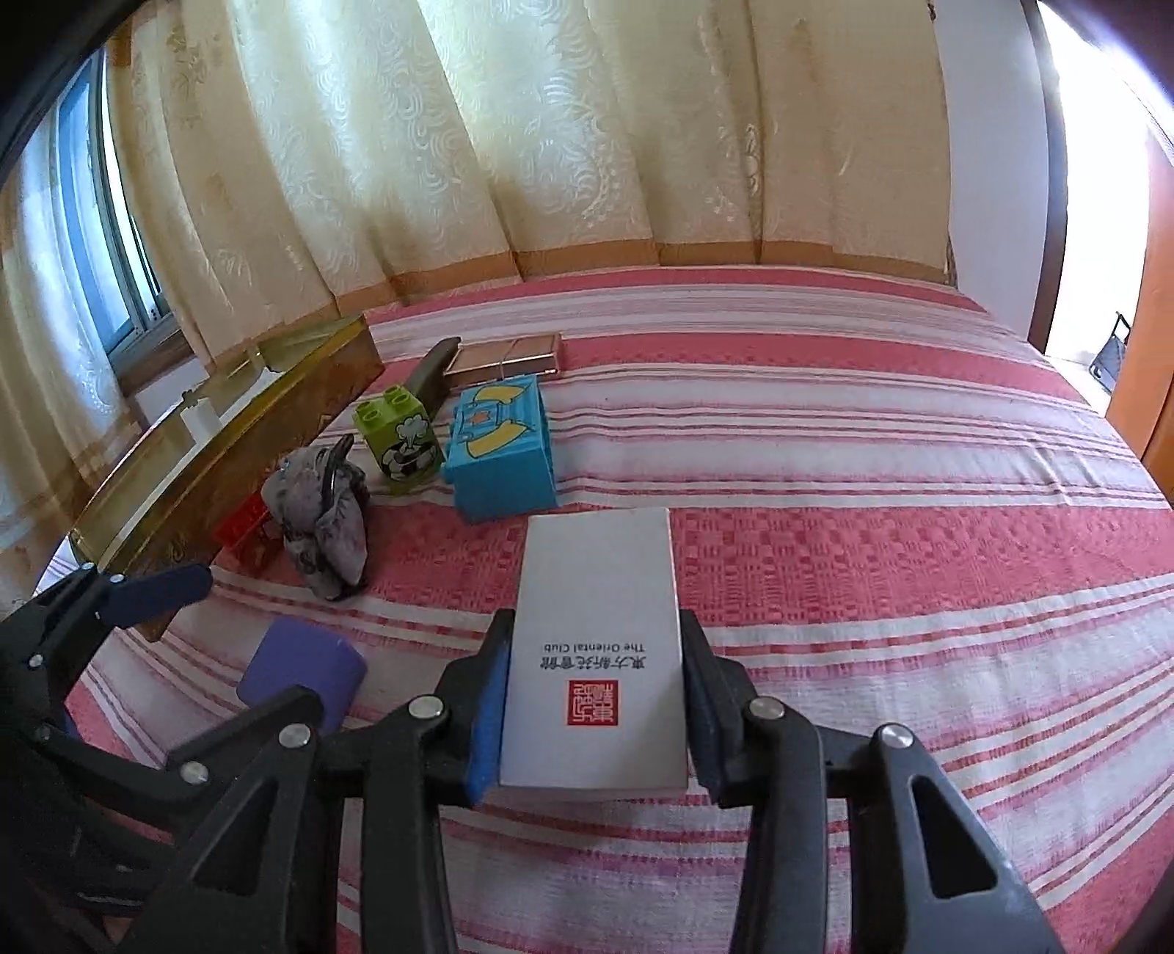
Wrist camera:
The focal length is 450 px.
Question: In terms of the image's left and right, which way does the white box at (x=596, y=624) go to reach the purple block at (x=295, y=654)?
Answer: Left

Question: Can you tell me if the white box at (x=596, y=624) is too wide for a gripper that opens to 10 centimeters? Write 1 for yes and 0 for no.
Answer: 0

